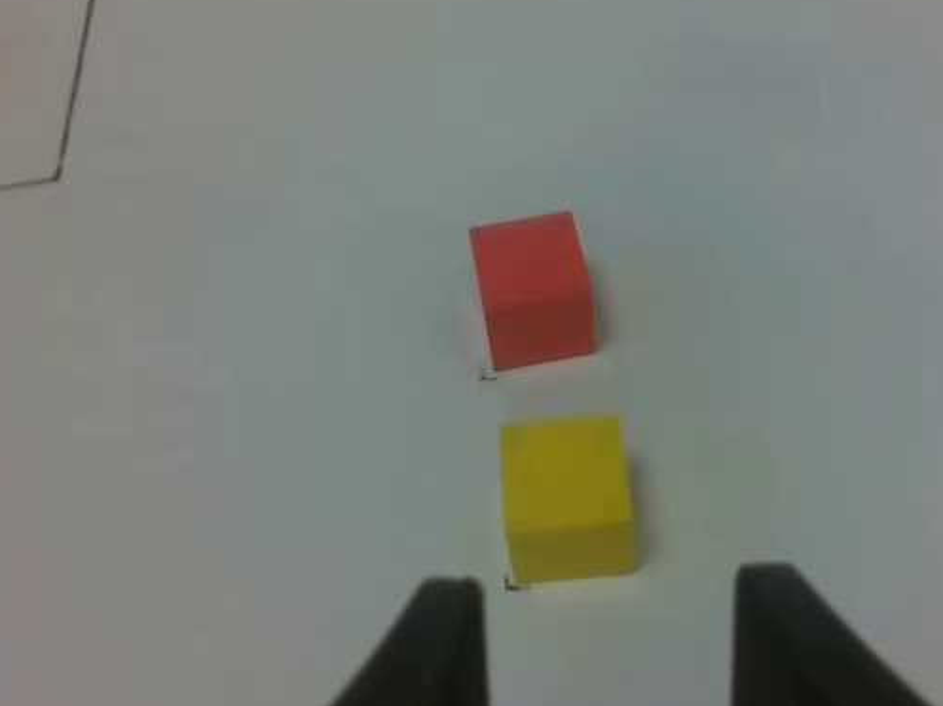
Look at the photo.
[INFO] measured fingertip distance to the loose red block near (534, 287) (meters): 0.298
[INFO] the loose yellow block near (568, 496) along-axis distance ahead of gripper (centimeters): 21.5
